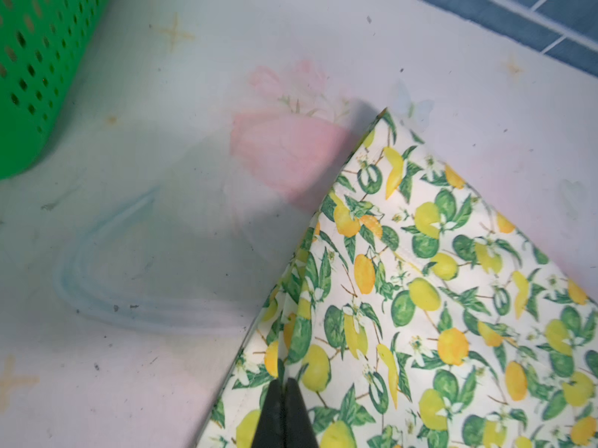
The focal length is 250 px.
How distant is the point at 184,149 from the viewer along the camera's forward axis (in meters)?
0.158

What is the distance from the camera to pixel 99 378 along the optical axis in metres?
0.122

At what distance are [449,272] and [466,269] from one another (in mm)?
17

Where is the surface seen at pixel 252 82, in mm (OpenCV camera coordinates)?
(-34, -95, 183)

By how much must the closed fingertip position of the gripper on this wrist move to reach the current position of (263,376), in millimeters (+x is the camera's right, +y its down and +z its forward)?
(-15, 28, 47)

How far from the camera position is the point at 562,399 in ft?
0.681

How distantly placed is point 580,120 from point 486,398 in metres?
0.304

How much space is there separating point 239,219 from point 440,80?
222 mm

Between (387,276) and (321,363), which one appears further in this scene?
(387,276)

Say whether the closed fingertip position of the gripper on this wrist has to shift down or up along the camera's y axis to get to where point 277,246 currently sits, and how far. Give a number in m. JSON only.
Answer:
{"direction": "up", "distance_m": 0.040}

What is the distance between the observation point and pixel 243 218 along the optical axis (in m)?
0.161

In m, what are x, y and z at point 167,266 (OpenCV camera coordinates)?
(-0.077, 0.023, 0.142)

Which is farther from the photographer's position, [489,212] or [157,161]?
[489,212]

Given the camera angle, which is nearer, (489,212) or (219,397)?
(219,397)

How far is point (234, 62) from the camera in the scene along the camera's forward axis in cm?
18.1

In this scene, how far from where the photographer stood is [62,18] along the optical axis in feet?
0.396

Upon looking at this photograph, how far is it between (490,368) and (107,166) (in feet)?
0.954

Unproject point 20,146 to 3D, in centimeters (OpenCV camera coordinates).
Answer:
(-13.4, -3.5, 11.4)

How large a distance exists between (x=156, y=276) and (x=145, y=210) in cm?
3.7

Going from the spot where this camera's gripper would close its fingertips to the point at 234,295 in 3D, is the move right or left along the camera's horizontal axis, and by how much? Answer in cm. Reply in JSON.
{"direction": "left", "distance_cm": 3.4}

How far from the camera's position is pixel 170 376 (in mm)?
132

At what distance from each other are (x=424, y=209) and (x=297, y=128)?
4.53 inches

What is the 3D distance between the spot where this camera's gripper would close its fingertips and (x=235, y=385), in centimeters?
6.3

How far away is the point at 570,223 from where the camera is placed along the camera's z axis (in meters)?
0.259

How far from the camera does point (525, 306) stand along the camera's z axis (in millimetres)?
215
